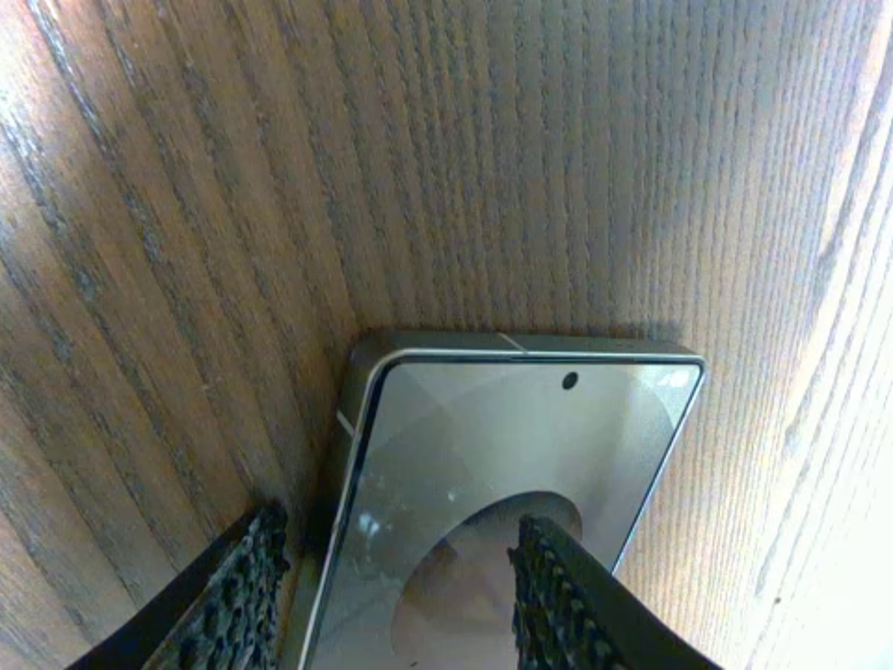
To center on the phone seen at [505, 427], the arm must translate right.
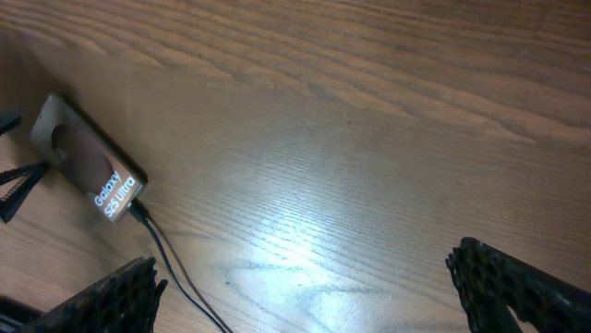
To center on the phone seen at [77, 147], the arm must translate left.
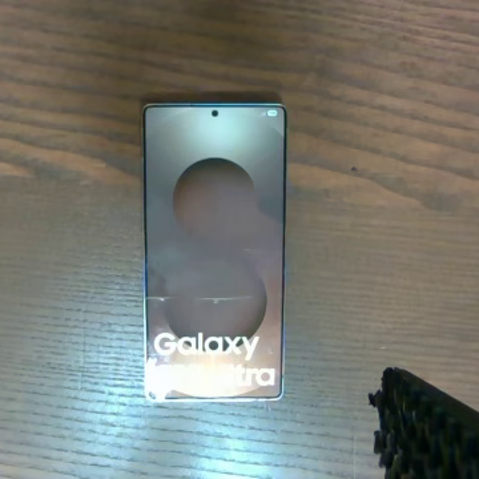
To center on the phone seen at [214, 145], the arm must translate right.
